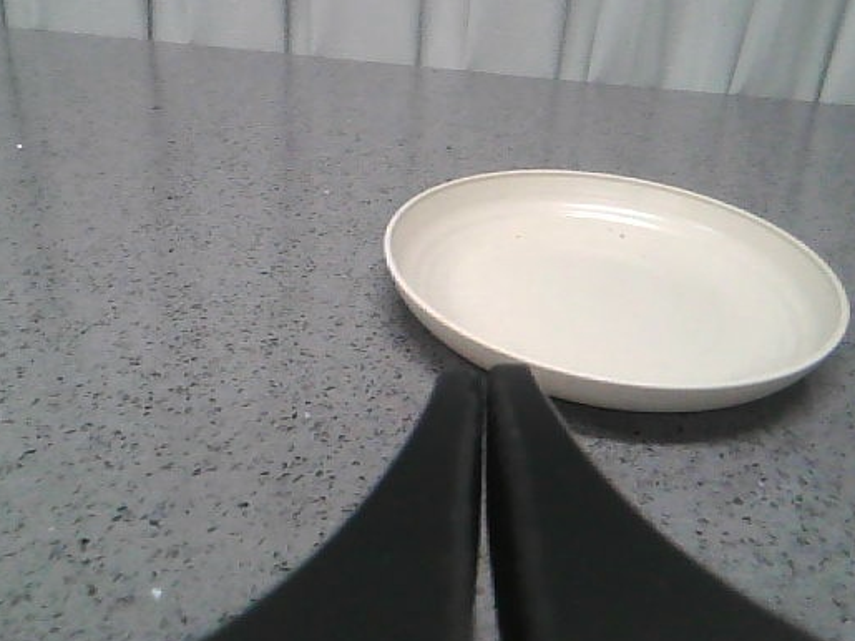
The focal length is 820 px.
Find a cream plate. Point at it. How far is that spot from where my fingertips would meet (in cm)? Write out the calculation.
Where the fingertips would meet: pixel (481, 423), depth ≈ 12.0 cm
Cream plate: pixel (641, 294), depth ≈ 37.6 cm
Ahead = object depth - fingertip depth = 37.6 - 12.0 = 25.6 cm
Right of the fingertips ≈ 7.4 cm
Down from the fingertips ≈ 0.5 cm
Total distance = sqrt(ahead^2 + right^2 + down^2) = sqrt(25.6^2 + 7.4^2 + 0.5^2) = 26.7 cm
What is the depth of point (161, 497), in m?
0.249
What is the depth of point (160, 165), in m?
0.488
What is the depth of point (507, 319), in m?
0.345
